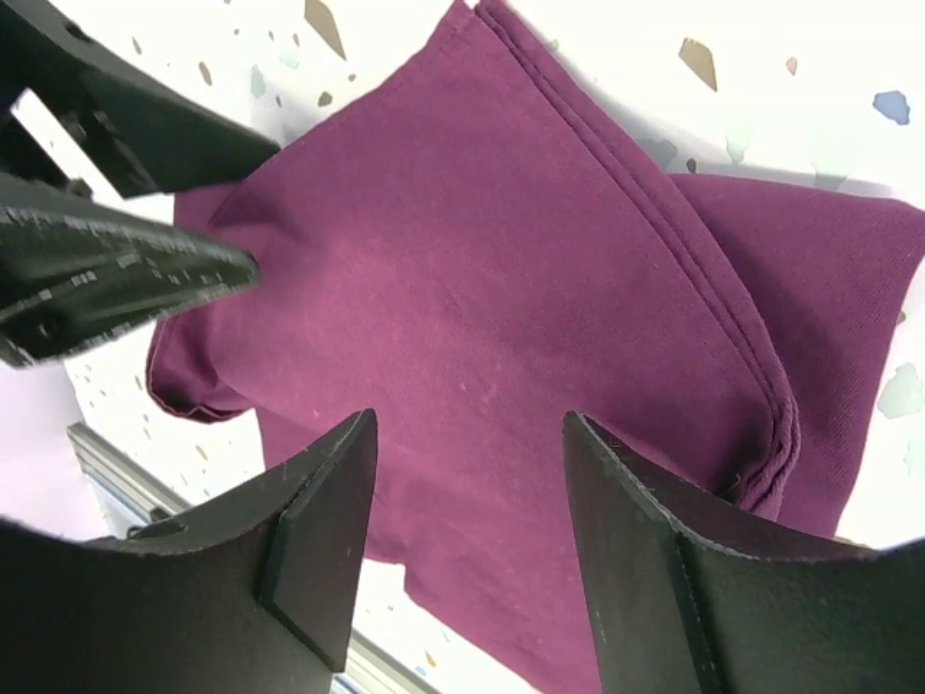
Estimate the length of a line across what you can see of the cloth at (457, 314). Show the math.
True size ≈ 25.9 cm
Edge pixels: (206, 189), (841, 506)
Apparent size = sqrt((841 - 206)^2 + (506 - 189)^2) = 710 px
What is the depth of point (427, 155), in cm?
19.7
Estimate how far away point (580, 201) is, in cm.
16.6
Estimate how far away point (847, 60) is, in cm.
15.4
